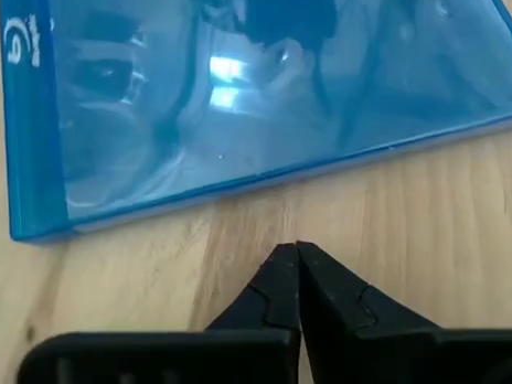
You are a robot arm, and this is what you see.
Still short of the case at (195, 93) after the jaws advance 1.1 centimeters straight ahead?
a: Yes
b: No
a
Compute the lateral displacement of the case at (195, 93) from the center of the fingertips.
a: right by 3.1 centimeters
b: left by 3.1 centimeters
b
For alignment with the case at (195, 93), how much vertical motion in the tool frame does the gripper need?
a: up by 4.5 centimeters
b: down by 4.5 centimeters
a
